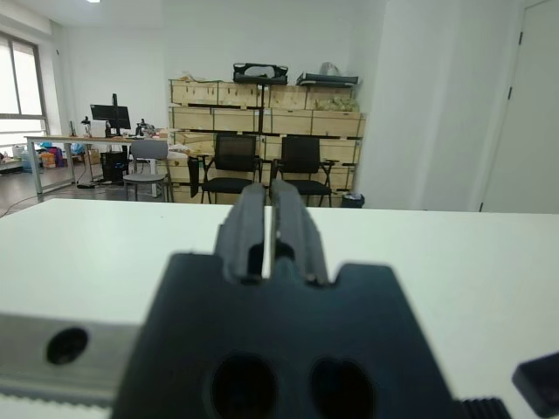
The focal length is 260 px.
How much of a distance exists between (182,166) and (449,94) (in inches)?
105.54

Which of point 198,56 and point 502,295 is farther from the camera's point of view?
point 198,56

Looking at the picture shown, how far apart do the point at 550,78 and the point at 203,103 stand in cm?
301.6

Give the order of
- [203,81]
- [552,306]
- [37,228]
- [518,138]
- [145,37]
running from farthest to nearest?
[145,37] → [203,81] → [518,138] → [37,228] → [552,306]

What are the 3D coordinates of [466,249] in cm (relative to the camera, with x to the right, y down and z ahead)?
(36.8, 7.0, 47.0)

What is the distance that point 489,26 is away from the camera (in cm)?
210.7

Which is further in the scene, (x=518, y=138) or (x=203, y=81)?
(x=203, y=81)

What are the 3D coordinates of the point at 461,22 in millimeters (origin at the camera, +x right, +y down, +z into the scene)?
(1673, -1622, 2137)

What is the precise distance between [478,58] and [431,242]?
266.2cm

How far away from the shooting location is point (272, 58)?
295.2 cm

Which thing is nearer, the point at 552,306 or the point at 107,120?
the point at 552,306

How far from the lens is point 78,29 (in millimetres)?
3679

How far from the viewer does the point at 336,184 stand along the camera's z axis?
2863 millimetres

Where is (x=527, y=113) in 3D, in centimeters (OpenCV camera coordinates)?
(208.1, -77.5, 197.5)

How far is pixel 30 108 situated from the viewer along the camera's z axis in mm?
4178

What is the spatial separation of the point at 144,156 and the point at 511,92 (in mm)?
3438

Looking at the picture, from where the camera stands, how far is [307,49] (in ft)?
9.586

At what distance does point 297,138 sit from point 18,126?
452.8 centimetres

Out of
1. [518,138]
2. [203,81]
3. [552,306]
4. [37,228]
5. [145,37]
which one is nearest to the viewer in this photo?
[552,306]

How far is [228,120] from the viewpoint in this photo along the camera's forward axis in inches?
113.49

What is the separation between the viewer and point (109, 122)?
10.319 ft

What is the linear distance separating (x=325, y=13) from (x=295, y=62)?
580 mm

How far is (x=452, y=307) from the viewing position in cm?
30.1
